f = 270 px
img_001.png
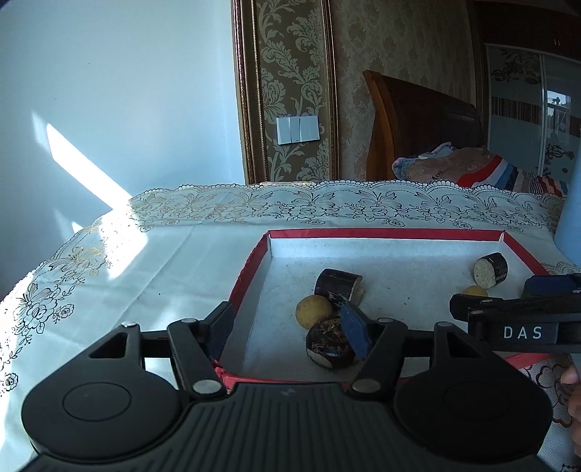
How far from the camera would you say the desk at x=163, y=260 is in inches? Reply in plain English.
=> Along the camera's viewing axis, the desk at x=163, y=260 is 12.8 inches out.
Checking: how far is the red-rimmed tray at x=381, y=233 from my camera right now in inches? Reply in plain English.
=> The picture puts the red-rimmed tray at x=381, y=233 at a depth of 11.6 inches.
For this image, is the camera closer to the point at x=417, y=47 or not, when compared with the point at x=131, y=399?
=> no
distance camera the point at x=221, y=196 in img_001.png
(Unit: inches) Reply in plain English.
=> The camera's distance to the point at x=221, y=196 in img_001.png comes out to 21.3 inches.
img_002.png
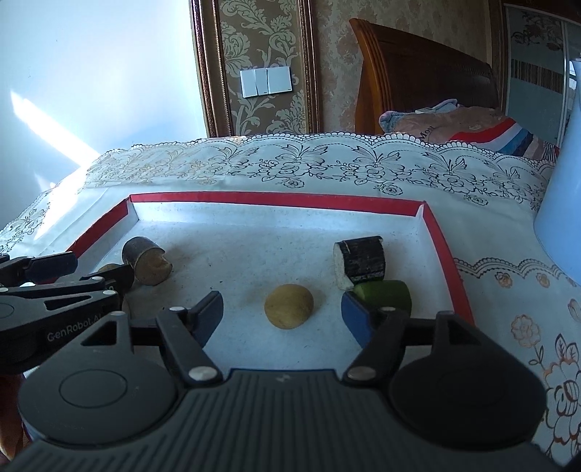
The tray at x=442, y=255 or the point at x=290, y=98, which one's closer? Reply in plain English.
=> For the point at x=290, y=98 versus the tray at x=442, y=255, closer to the camera is the tray at x=442, y=255.
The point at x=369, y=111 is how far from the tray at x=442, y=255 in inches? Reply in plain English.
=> Going straight from the tray at x=442, y=255 to the point at x=369, y=111 covers 38.4 inches.
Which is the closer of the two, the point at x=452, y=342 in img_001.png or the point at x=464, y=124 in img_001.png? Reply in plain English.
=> From the camera's viewpoint, the closer of the point at x=452, y=342 in img_001.png and the point at x=464, y=124 in img_001.png is the point at x=452, y=342 in img_001.png.
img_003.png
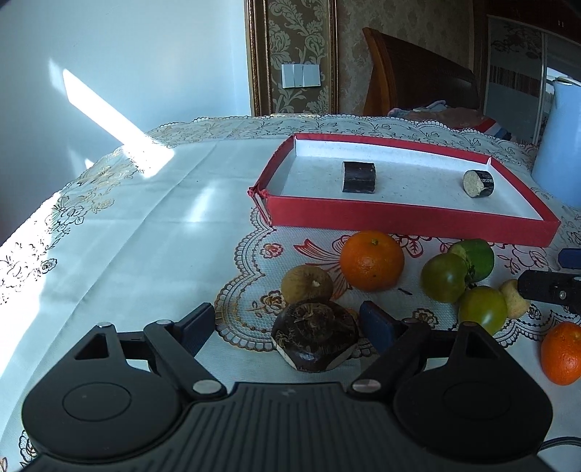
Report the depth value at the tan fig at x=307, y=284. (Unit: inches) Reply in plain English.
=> The camera is separated from the tan fig at x=307, y=284 by 6.0 inches.
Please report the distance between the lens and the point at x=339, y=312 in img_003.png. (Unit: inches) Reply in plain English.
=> The scene depth at the point at x=339, y=312 in img_003.png is 5.4 inches.
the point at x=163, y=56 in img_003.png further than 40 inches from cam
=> no
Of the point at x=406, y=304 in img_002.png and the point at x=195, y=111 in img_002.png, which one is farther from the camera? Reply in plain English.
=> Given the point at x=195, y=111 in img_002.png and the point at x=406, y=304 in img_002.png, the farther one from the lens is the point at x=195, y=111 in img_002.png.
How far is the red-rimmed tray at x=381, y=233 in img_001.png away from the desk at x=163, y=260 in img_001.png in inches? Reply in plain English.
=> Going straight from the red-rimmed tray at x=381, y=233 in img_001.png to the desk at x=163, y=260 in img_001.png covers 10.6 inches.
